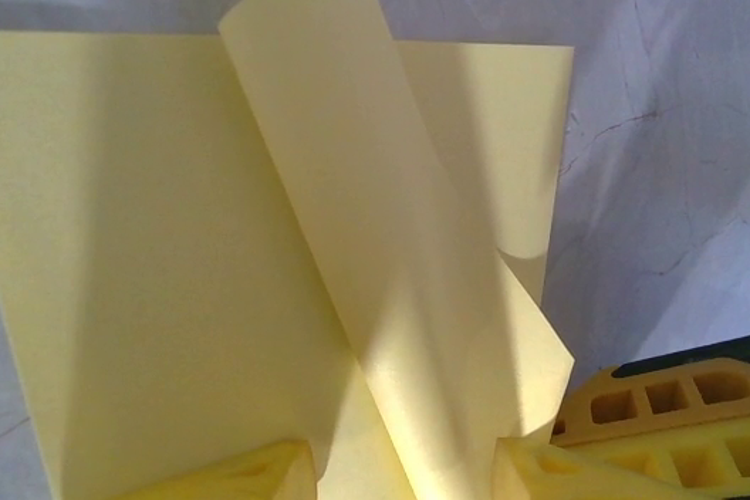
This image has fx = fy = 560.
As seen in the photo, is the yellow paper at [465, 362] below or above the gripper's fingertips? Above.
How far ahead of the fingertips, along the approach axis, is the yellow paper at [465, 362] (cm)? 0.6 cm.
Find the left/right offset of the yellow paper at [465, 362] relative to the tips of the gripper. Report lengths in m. 0.011 m to the right.
